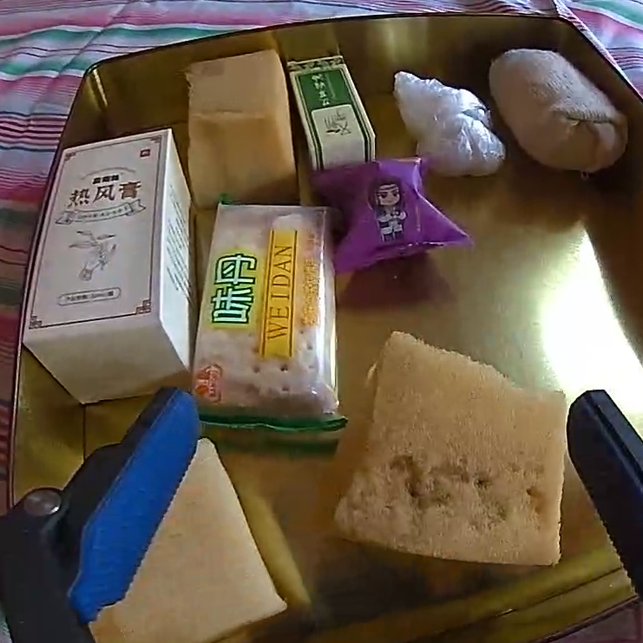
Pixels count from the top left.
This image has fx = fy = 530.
> From the camera's view, which way should the tan sponge not be slid if it is meant to get closer to the yellow sponge block near 239,120 sideways: right or left?
right
> One person says the yellow sponge block near 239,120 is left of the crumpled plastic wad in the camera view; another says right. Which word did the correct person use: left or right?
left
> Compared with the crumpled plastic wad, does the tan sponge need the focus ring turned more toward infinity?
no
> Starting your eye at the crumpled plastic wad in the image and moving it to the pale sponge wedge, does your gaze move left or right?
left
> If the pale sponge wedge is to end up where the tan sponge is now, must it go right or left in the camera view?
right
> Tapping the beige roll on its left edge sends it which way, toward the centre or away from the centre of the image?
away from the centre
